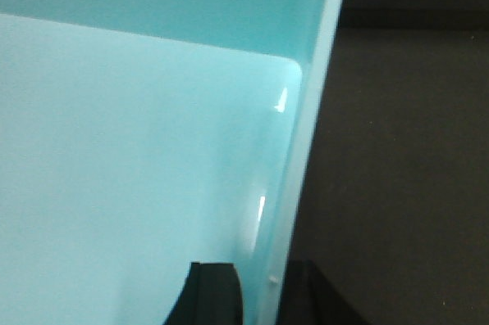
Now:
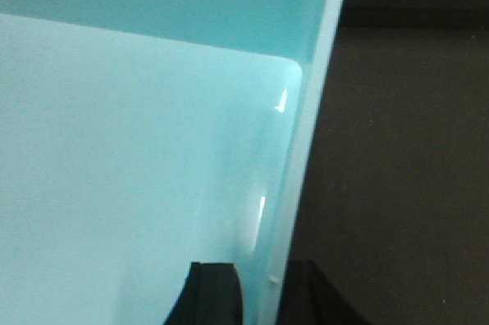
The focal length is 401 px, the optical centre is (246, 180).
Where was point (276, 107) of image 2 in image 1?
[276, 107]
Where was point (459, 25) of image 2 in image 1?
[459, 26]
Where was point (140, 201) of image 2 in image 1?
[141, 204]
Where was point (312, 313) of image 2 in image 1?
on the gripper
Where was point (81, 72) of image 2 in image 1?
[81, 73]
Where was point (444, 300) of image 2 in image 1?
[443, 302]
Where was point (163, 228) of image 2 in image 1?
[164, 231]
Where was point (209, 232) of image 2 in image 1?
[210, 236]
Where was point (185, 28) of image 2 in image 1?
[187, 29]
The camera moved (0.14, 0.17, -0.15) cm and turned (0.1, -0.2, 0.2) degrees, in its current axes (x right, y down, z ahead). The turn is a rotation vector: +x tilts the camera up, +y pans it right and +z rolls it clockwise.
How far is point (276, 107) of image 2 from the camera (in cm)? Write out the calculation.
Same point in image 1: (276, 107)
Lens distortion: small
With the camera's turn undone = (276, 107) rotated by (-0.1, 0.2, -0.2) degrees = (277, 108)
Shift in x = 277 − 276 = 1 px, too small to triangulate
Depth ≈ 20.5 cm
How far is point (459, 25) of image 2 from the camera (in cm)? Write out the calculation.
Same point in image 1: (459, 26)
Lens distortion: small
With the camera's turn undone = (459, 26) rotated by (-0.1, 0.2, -0.2) degrees = (460, 26)
Shift in x = 460 − 459 = 1 px, too small to triangulate
Depth ≈ 64.2 cm
